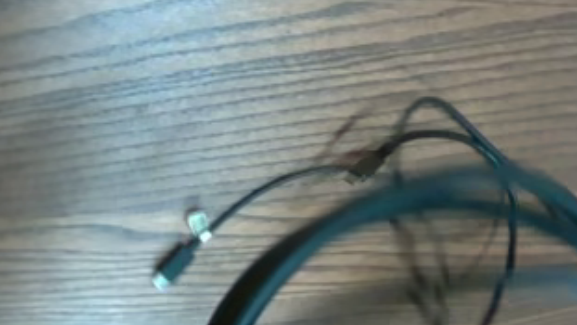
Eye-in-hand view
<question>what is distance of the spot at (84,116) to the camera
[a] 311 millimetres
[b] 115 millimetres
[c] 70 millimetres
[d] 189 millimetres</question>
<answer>[a]</answer>
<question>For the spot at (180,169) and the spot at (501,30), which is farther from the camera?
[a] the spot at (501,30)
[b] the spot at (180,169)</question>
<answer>[a]</answer>
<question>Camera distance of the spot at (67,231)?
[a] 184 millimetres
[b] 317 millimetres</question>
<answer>[b]</answer>
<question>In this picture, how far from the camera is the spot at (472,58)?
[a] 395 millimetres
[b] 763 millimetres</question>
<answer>[a]</answer>
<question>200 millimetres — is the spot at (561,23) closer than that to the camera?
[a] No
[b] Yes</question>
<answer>[a]</answer>
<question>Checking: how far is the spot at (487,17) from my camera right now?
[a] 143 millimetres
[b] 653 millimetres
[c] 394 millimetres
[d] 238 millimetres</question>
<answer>[c]</answer>
